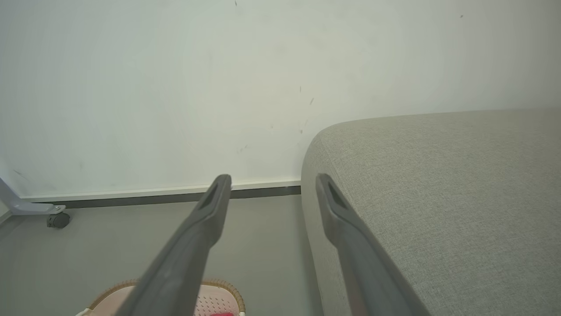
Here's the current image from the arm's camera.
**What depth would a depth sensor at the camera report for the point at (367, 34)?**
Its depth is about 51.4cm.

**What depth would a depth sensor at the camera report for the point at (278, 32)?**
Its depth is about 51.1cm.

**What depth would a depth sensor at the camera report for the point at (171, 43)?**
Its depth is about 51.6cm.

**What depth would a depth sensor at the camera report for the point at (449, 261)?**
Its depth is about 19.6cm.

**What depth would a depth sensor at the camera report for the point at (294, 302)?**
Its depth is about 49.4cm.

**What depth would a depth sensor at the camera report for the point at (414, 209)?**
Its depth is about 25.2cm.

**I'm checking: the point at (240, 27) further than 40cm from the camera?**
Yes

